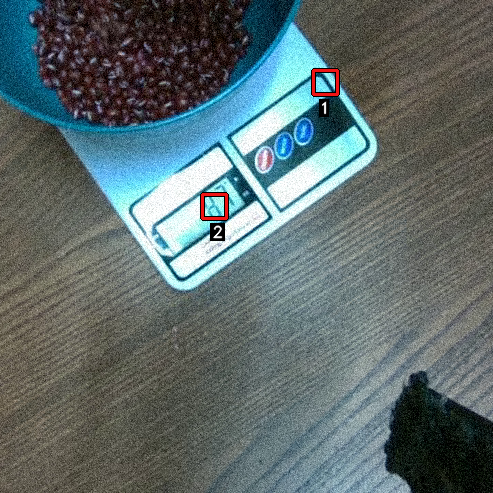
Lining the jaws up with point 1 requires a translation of eight centimetres right and four centimetres up.
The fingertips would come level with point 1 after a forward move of twenty-one centimetres.
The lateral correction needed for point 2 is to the right.
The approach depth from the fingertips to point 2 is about eighteen centimetres.
